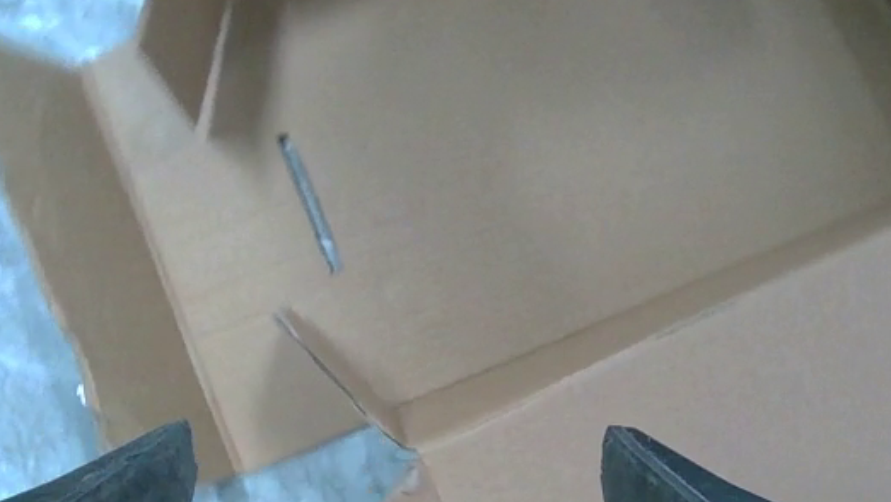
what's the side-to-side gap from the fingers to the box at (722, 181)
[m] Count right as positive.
+0.124
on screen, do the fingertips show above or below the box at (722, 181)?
below
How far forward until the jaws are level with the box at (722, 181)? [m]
0.163
